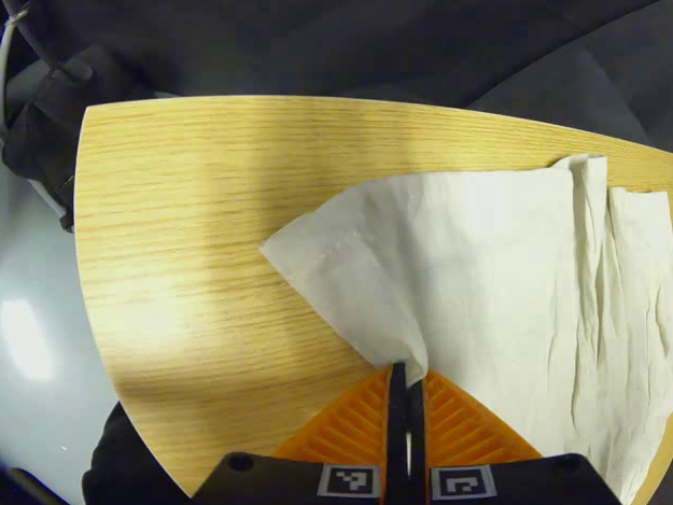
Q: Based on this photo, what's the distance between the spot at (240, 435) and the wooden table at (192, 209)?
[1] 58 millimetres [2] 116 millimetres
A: 2
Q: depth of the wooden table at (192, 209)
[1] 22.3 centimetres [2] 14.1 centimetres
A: 2
